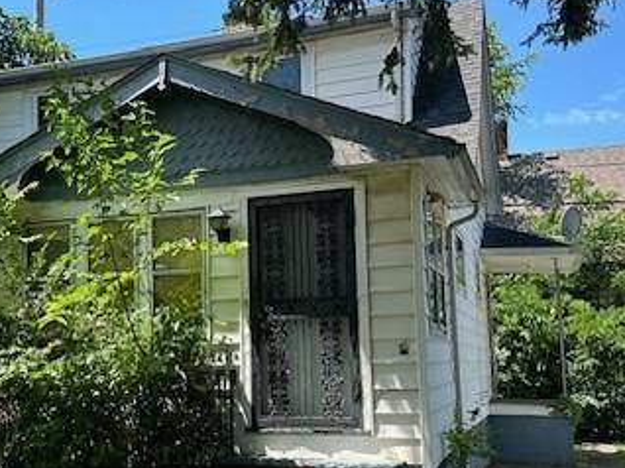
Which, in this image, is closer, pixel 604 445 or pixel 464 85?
pixel 464 85

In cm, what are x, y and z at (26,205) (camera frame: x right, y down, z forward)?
(-280, -29, 816)

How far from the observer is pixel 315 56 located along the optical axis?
34.1 ft

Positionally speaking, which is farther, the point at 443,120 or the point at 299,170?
the point at 443,120

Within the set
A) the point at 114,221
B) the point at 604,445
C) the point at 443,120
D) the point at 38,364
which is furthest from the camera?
the point at 604,445

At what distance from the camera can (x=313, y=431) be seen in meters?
7.02

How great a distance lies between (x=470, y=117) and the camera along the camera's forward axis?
10.4 meters

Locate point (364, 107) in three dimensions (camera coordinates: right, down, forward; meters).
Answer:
(0.57, -1.44, 10.10)

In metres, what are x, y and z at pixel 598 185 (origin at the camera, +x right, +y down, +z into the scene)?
(6.41, -1.05, 20.81)

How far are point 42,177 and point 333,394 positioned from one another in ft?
11.5

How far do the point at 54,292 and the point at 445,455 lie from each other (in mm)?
3583

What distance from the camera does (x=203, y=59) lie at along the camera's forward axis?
10.9 meters

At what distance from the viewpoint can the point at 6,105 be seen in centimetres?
1161

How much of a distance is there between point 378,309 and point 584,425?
33.4 ft

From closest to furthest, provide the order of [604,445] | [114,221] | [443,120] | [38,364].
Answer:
[38,364] < [114,221] < [443,120] < [604,445]

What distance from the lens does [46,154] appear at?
23.6 feet

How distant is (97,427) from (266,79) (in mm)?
5264

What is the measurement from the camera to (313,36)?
10240 millimetres

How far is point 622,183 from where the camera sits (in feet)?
68.4

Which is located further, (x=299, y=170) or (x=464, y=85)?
(x=464, y=85)

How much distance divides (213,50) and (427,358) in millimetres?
5455

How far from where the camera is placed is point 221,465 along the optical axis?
687 centimetres

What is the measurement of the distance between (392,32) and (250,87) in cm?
326
